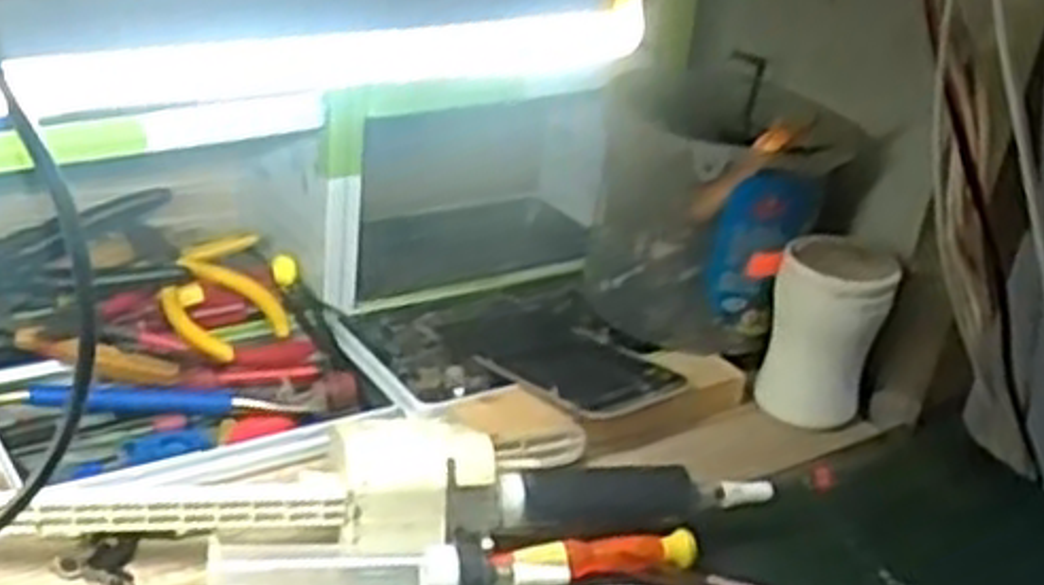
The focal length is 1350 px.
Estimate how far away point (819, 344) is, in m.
0.637
